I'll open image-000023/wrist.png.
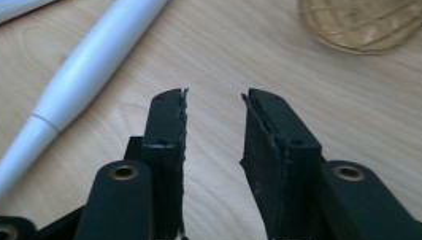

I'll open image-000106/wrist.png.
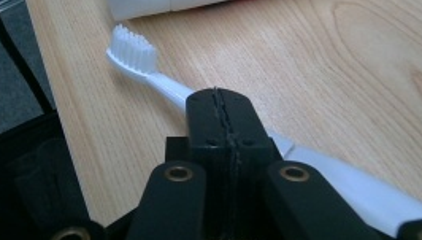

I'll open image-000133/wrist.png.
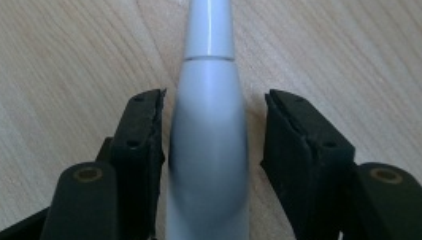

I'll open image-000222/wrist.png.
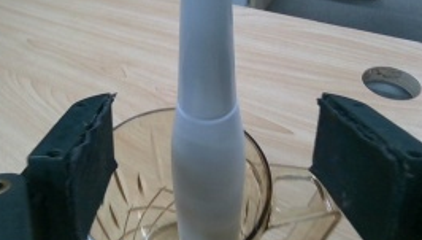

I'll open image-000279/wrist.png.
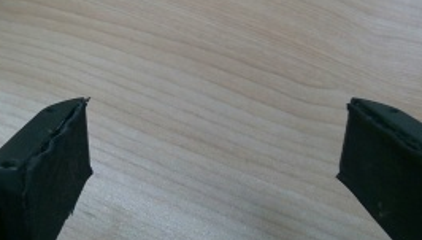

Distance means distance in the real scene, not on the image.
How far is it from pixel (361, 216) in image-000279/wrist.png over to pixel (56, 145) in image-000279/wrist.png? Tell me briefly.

Somewhere around 11.5 centimetres.

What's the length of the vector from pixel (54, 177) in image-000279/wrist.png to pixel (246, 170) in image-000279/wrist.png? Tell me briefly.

That's roughly 8.4 centimetres.

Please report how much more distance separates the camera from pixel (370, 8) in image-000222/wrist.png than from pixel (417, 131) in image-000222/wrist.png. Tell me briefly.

Looks like 124.1 centimetres.

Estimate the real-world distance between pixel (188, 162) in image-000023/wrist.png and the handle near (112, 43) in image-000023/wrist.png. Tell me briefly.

That's roughly 7.9 centimetres.

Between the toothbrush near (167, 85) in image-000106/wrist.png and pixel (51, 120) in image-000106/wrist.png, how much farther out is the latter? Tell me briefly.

Close to 18.2 centimetres.

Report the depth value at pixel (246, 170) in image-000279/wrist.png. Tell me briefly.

Pixel (246, 170) in image-000279/wrist.png sits about 14.2 centimetres away.

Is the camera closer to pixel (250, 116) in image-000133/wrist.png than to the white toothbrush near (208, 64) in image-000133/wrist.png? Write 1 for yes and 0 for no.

0

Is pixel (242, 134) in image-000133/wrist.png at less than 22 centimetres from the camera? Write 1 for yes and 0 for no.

1

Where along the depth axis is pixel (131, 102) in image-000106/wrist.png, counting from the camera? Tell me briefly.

Estimated at 14.0 centimetres.

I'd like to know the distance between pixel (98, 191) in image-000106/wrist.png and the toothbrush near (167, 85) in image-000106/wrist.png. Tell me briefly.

roughly 4.7 centimetres

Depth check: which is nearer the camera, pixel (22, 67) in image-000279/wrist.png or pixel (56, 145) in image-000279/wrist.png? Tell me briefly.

I'd say pixel (56, 145) in image-000279/wrist.png.

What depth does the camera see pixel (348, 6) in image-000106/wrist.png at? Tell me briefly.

14.7 centimetres.

